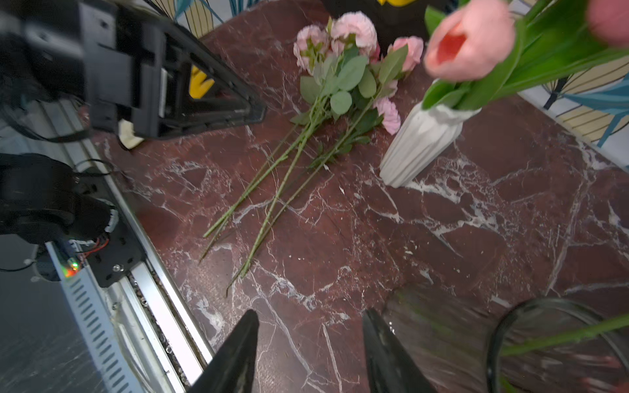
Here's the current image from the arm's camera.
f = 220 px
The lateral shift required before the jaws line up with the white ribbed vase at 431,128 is fourteen centimetres right.
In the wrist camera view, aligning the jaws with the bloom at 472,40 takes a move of seven centimetres right and ten centimetres up.
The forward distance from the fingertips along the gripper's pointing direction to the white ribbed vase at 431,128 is nineteen centimetres.
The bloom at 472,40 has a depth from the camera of ten centimetres.
